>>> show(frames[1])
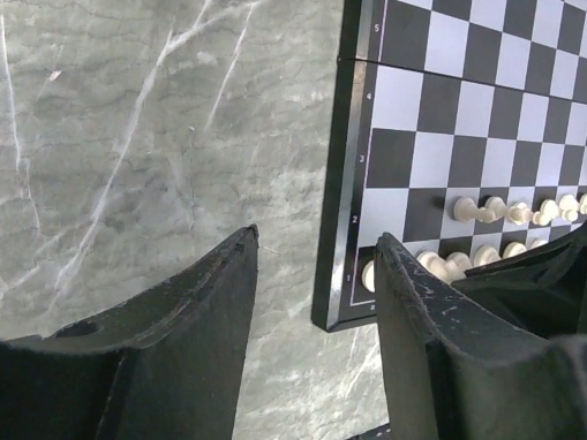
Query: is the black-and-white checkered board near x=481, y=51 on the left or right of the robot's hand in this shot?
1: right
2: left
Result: 1
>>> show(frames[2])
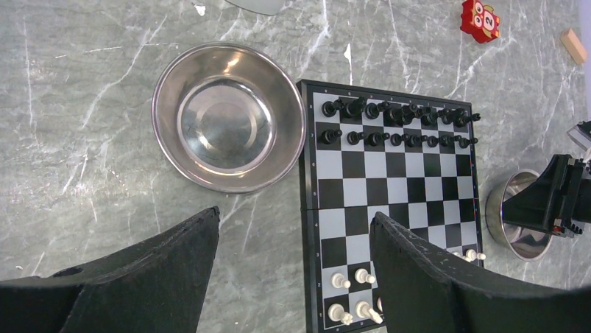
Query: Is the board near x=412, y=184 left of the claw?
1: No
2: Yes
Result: 1
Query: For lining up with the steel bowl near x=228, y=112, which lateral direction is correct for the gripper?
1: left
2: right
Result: 1
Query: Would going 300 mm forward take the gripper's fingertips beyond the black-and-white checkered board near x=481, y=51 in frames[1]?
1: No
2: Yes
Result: 2
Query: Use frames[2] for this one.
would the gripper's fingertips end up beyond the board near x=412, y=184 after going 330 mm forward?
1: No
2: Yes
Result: 2
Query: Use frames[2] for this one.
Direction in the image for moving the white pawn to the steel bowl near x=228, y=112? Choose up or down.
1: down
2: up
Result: 2
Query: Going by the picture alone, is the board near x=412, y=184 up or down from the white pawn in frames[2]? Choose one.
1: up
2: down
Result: 1
